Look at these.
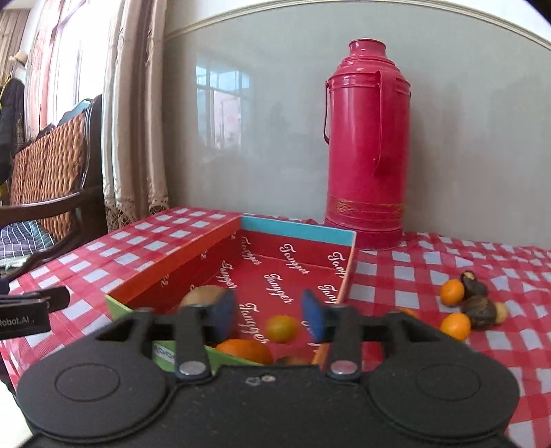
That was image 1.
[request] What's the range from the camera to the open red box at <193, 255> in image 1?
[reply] about 27.3 centimetres
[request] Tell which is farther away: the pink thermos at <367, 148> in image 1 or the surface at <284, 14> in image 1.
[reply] the surface at <284, 14> in image 1
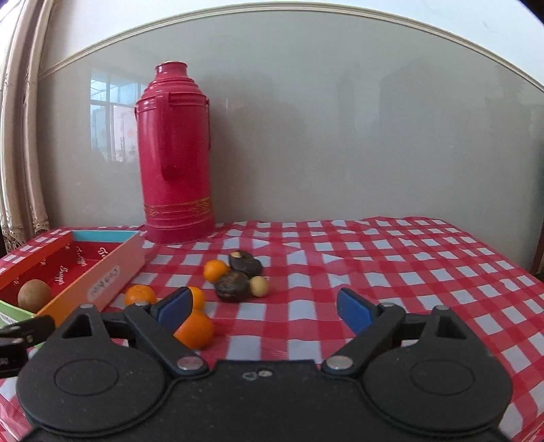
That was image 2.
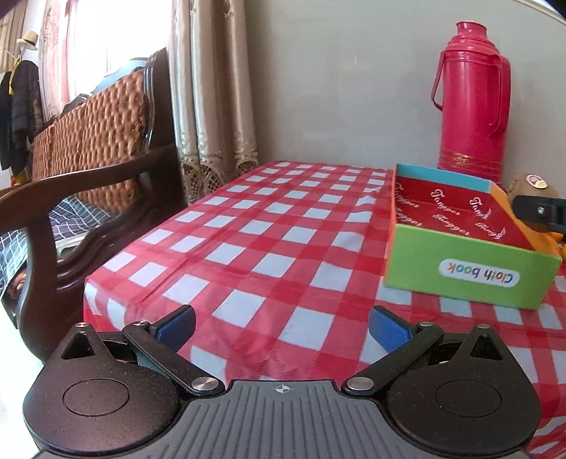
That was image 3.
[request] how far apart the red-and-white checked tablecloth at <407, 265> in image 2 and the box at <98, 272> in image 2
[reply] about 42.1 centimetres
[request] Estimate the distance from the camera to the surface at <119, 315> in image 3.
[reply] about 19.8 centimetres
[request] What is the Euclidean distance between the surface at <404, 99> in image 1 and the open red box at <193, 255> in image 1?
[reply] about 37.3 centimetres
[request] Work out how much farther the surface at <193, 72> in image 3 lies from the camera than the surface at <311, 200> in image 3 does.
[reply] about 10.7 centimetres
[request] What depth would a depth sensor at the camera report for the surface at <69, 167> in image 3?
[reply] about 84.5 centimetres
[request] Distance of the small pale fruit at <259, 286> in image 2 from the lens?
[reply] about 28.2 centimetres
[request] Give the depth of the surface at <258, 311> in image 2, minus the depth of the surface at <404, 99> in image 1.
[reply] -5.1 centimetres
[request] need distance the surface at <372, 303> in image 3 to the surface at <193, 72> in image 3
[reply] about 60.1 centimetres
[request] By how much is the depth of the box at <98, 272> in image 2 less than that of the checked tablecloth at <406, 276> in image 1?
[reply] 5.7 centimetres
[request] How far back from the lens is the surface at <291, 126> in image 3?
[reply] about 63.0 centimetres
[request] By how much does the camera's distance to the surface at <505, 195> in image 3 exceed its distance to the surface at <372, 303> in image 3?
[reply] about 5.8 centimetres
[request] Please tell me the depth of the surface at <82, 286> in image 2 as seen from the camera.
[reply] about 21.6 centimetres
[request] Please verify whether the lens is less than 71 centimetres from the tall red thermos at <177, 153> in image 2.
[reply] yes
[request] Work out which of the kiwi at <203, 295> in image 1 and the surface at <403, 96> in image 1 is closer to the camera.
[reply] the kiwi at <203, 295> in image 1
